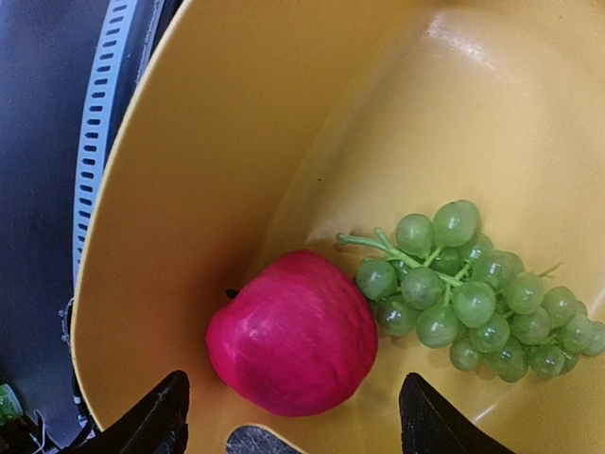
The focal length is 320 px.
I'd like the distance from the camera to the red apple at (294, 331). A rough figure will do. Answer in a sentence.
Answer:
The photo places the red apple at (294, 331) at a depth of 11cm.
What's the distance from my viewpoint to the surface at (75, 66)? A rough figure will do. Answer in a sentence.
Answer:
The depth at the surface at (75, 66) is 22cm.
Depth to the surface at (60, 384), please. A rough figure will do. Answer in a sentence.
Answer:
Looking through the camera, the surface at (60, 384) is about 29cm away.
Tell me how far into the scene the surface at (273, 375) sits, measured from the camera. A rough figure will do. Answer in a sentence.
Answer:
Looking through the camera, the surface at (273, 375) is about 11cm away.
